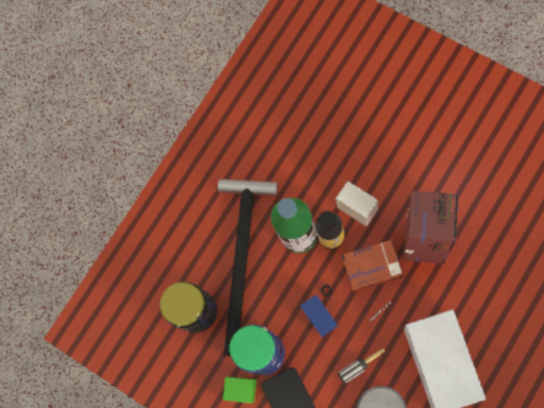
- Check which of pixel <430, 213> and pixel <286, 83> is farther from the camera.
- Pixel <286, 83>
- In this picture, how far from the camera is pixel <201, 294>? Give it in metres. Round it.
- 1.3 m
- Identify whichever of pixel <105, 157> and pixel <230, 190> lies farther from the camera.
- Pixel <105, 157>
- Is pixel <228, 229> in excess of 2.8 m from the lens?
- Nope
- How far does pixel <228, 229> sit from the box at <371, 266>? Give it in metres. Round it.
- 0.3 m
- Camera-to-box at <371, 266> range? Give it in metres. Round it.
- 1.3 m
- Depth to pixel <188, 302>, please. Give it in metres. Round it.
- 1.3 m
